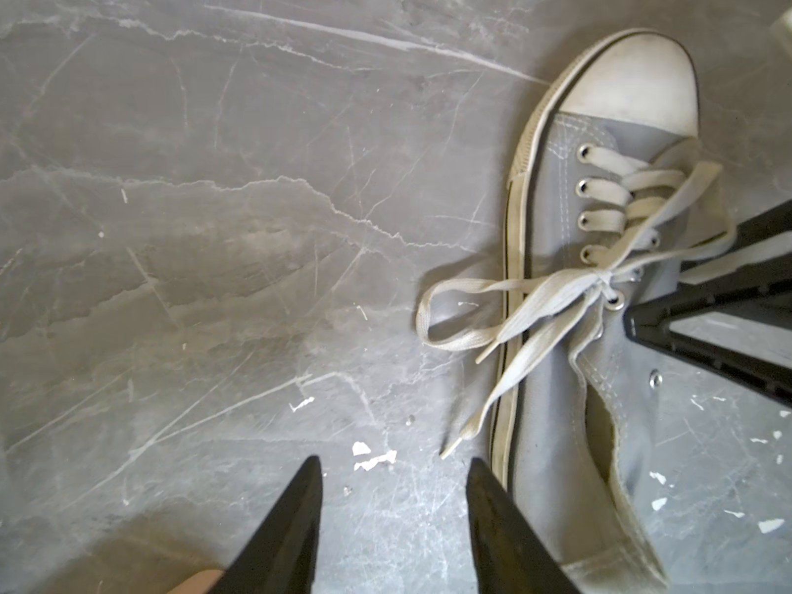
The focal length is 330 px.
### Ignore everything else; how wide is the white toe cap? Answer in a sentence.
To grasp the white toe cap, the gripper must open about 49 millimetres.

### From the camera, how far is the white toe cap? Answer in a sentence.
The white toe cap sits 187 millimetres from the camera.

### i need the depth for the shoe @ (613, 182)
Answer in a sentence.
Looking through the camera, the shoe @ (613, 182) is about 184 millimetres away.

